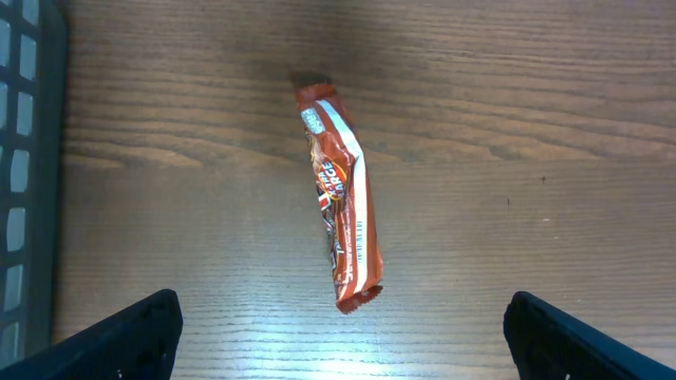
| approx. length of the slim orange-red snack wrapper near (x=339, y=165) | 7 in |
